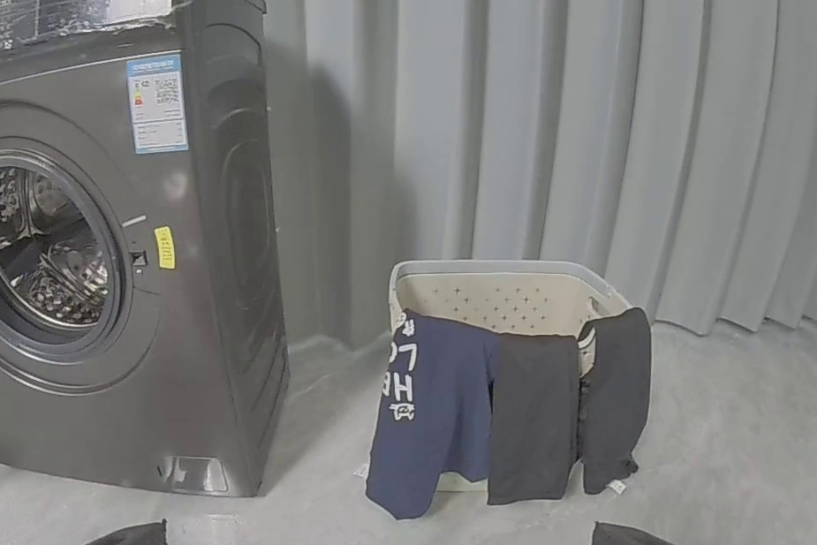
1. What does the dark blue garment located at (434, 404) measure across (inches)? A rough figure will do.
Just about 6in.
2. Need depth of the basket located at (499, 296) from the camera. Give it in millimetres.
Roughly 879mm.
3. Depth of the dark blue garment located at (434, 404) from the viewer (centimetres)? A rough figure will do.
Its depth is about 63cm.
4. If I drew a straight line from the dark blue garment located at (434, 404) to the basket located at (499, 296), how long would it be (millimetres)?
332mm or so.
